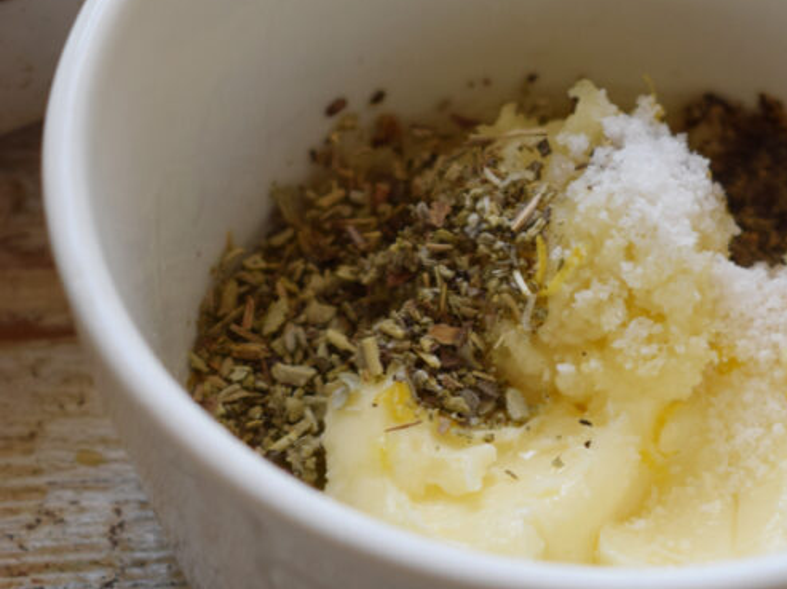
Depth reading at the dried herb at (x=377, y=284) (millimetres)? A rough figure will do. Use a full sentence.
Along the camera's viewing axis, the dried herb at (x=377, y=284) is 233 mm out.
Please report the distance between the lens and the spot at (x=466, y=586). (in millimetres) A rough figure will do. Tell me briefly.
The spot at (x=466, y=586) is at a depth of 181 mm.
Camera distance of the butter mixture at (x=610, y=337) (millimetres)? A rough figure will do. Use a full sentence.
Along the camera's viewing axis, the butter mixture at (x=610, y=337) is 222 mm out.
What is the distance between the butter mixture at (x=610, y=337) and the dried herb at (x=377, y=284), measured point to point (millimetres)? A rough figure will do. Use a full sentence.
The Euclidean distance from the butter mixture at (x=610, y=337) to the dried herb at (x=377, y=284) measures 24 mm.
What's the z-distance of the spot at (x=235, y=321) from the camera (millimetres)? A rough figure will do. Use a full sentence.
Looking through the camera, the spot at (x=235, y=321) is about 231 mm away.
